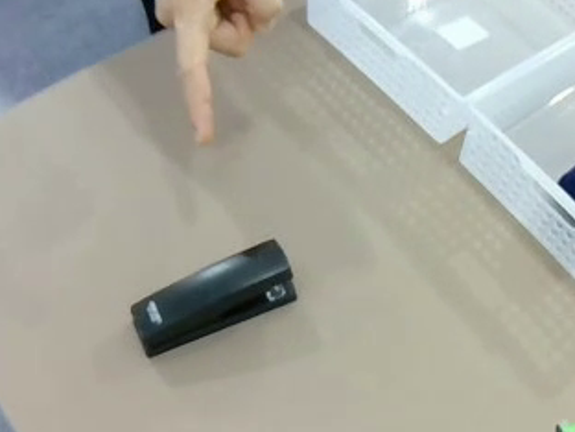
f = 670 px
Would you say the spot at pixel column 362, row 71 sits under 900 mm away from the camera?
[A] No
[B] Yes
B
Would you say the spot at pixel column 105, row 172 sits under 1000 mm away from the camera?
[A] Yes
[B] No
A
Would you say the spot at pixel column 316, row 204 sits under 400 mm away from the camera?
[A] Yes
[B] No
B
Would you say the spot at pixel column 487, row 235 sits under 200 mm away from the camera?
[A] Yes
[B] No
B
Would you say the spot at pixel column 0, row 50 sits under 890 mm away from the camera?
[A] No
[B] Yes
A
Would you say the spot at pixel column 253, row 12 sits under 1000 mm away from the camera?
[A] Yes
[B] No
A
